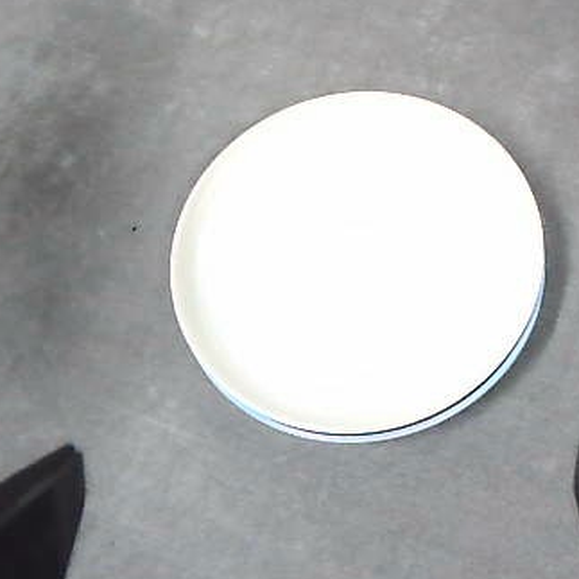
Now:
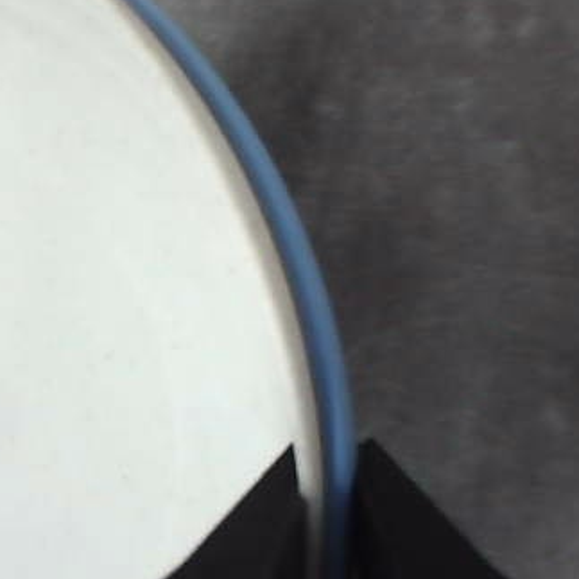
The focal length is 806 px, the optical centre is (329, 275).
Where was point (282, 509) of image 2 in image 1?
on the gripper
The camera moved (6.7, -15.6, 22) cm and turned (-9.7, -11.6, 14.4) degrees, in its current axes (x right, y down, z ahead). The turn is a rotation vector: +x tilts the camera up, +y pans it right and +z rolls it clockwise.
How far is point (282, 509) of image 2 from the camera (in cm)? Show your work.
In image 1: it moves with the camera, so can't triangulate
Depth ≈ 9.8 cm
